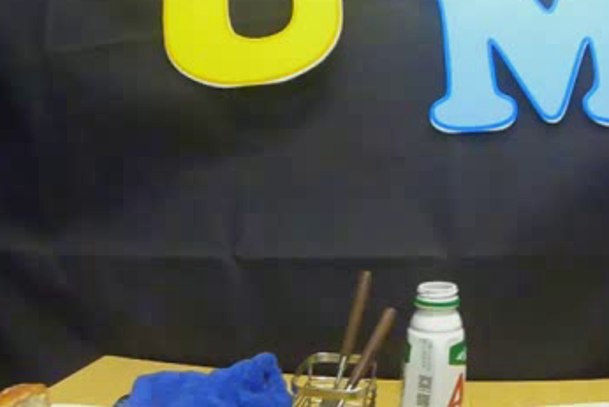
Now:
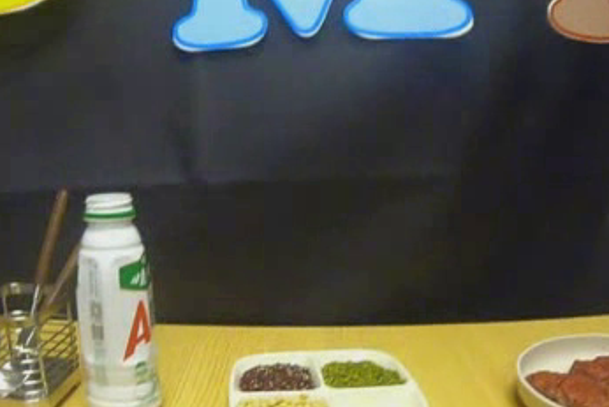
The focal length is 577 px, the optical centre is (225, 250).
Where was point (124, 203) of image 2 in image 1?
[451, 293]
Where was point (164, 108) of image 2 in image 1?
[421, 184]
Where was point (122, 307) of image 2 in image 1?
[447, 379]
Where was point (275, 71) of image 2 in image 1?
[523, 153]
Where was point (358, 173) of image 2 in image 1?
[595, 245]
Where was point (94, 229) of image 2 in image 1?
[425, 314]
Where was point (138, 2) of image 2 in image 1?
[386, 78]
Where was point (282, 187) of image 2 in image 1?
[532, 257]
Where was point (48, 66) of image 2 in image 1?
[311, 137]
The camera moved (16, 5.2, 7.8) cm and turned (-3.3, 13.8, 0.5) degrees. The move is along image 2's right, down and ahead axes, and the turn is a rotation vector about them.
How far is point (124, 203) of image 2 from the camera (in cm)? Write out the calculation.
In image 1: (451, 293)
Lens distortion: too large to triangulate
Depth ≈ 44.5 cm
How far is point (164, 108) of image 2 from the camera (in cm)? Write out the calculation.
In image 1: (421, 184)
Lens distortion: too large to triangulate
Depth ≈ 68.0 cm
